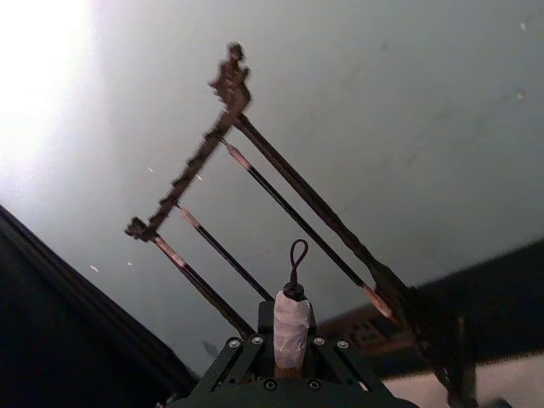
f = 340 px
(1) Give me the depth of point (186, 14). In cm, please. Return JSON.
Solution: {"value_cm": 43.8}
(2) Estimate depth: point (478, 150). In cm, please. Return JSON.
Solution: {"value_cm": 36.9}
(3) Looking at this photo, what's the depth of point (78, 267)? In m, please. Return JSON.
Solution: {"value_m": 1.025}
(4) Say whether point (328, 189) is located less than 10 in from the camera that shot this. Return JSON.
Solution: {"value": false}
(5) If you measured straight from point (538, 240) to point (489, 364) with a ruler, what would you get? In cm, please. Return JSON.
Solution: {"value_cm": 17.0}
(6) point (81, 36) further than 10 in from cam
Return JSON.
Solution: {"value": true}
